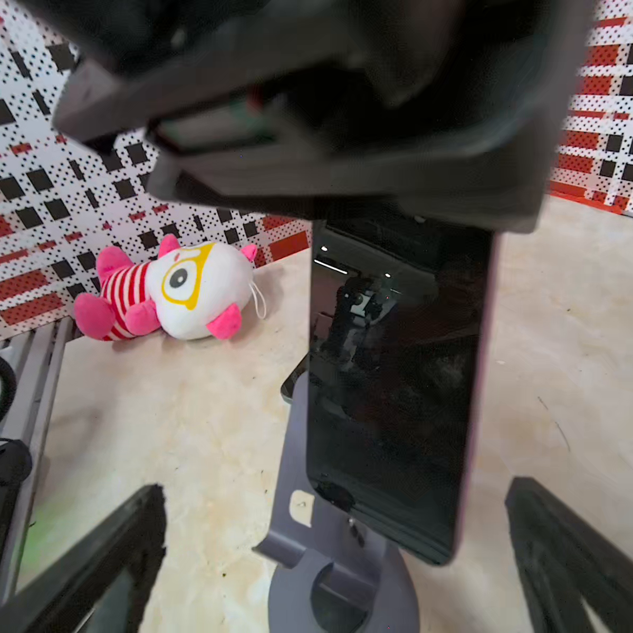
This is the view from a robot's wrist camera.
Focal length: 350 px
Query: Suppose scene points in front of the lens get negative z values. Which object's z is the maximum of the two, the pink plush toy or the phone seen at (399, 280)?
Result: the phone
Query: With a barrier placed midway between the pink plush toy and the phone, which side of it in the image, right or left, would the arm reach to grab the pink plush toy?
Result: left
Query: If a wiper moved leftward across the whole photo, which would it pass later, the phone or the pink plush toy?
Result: the pink plush toy
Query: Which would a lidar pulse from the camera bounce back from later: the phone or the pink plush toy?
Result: the pink plush toy
